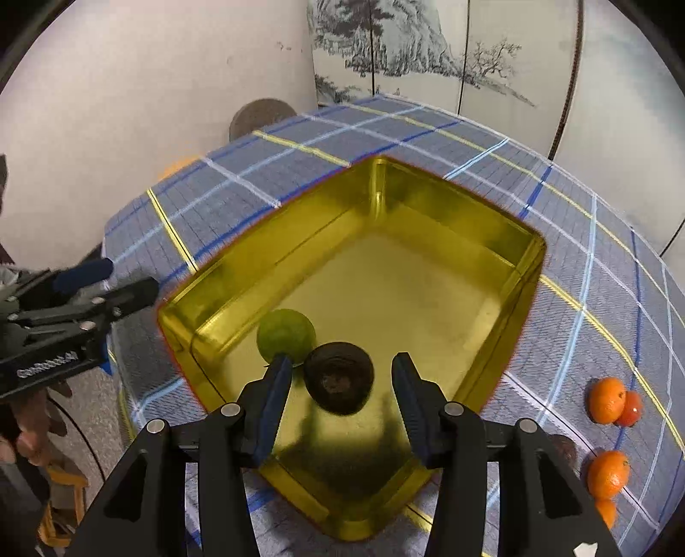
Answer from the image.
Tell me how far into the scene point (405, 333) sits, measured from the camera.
The camera is 17.7 centimeters from point (405, 333).
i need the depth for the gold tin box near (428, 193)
It's about 21.9 centimeters away.
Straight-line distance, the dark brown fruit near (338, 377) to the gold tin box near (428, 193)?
I get 17.9 centimeters.
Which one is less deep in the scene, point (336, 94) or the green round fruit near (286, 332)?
It's the green round fruit near (286, 332).
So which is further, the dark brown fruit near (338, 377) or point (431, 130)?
Point (431, 130) is further.
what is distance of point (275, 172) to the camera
Roughly 31.2 centimeters.
